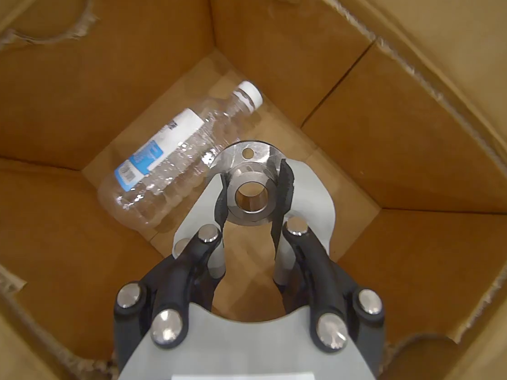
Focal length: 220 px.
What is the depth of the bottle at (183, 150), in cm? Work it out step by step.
Actual size ≈ 18.8 cm
Endpoints: (114, 217), (252, 84)
Apparent size = √((252 − 114)² + (217 − 84)²) = 192 px
Distance = focal length × actual size / apparent size = 220 × 18.8 / 192 = 21.5 cm
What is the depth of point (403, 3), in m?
0.099
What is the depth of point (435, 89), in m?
0.111
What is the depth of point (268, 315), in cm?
24.2
